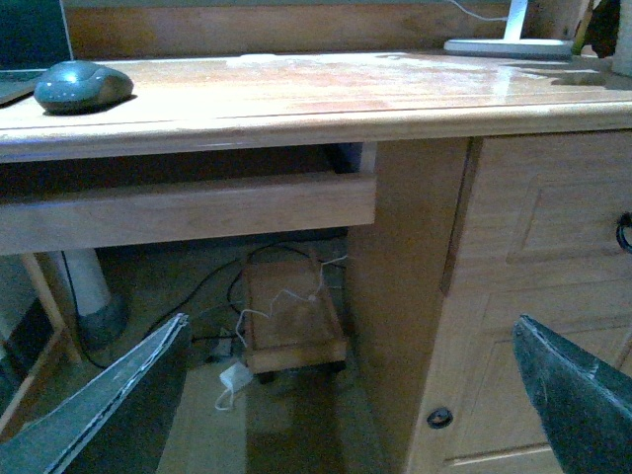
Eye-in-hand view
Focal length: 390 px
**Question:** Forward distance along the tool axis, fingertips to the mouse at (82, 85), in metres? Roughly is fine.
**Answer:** 0.27 metres

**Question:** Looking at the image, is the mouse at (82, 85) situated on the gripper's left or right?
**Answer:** Left

